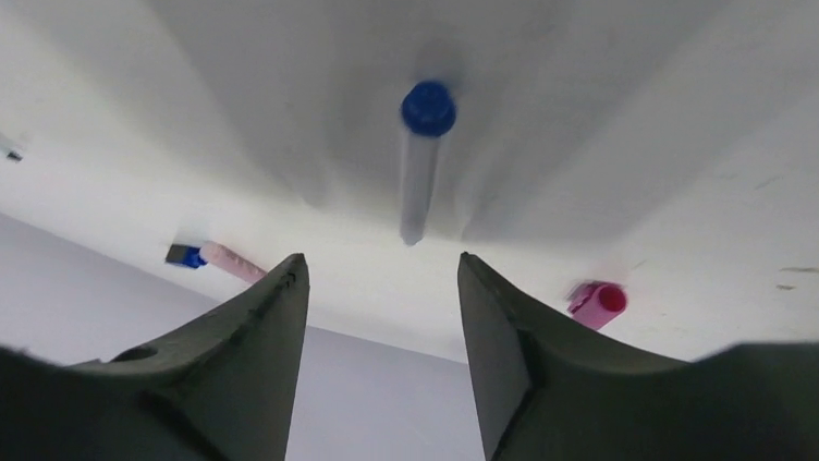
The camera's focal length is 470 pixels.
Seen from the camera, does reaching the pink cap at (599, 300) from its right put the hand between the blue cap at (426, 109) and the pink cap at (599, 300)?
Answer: no
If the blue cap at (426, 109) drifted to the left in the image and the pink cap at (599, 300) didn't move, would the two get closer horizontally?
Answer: no
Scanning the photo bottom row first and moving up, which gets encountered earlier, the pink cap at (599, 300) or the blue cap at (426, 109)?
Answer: the pink cap
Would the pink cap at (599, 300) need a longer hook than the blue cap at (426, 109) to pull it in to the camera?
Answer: yes
